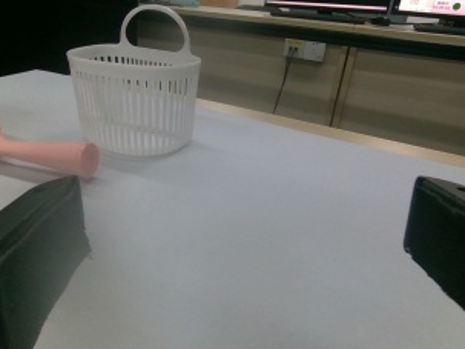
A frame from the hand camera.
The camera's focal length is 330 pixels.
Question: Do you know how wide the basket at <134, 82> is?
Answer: 12.5 cm

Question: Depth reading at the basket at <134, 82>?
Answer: 30.4 cm

